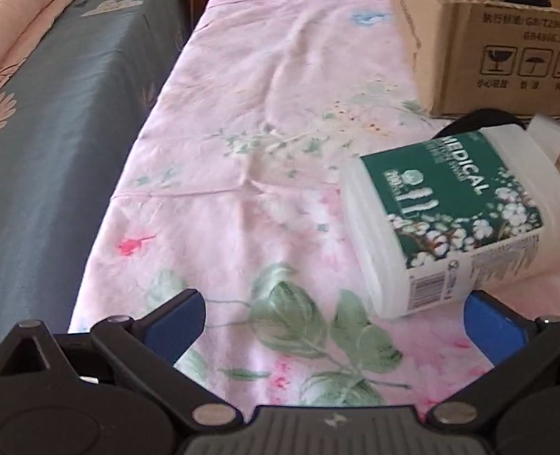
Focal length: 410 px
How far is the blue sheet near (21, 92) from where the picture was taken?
It's roughly 48.8 cm from the lens.
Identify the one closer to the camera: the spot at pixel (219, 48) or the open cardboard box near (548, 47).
Should be the open cardboard box near (548, 47).
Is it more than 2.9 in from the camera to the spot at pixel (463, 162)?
Yes.
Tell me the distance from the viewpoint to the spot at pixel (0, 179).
36.8 cm from the camera.
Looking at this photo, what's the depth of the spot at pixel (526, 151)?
Around 14.0 cm.
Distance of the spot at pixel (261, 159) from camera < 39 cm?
Yes.
